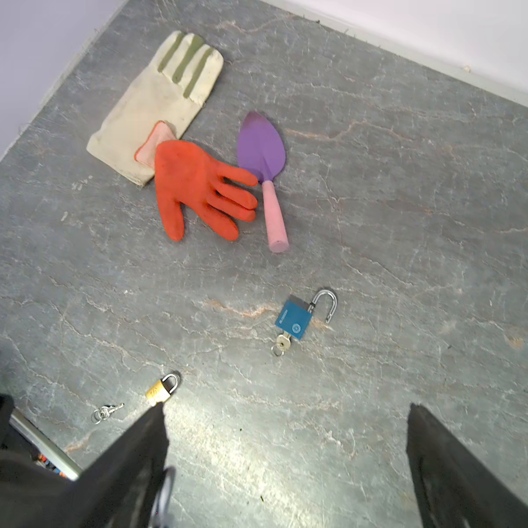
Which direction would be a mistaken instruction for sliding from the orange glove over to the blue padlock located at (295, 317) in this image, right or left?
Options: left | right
left
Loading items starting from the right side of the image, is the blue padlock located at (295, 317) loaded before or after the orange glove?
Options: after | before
before
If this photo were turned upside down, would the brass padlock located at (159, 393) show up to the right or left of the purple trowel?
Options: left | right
right
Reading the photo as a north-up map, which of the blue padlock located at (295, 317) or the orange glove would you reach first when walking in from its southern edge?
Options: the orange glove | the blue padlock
the blue padlock
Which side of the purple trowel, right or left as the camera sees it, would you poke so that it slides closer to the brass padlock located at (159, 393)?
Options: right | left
right
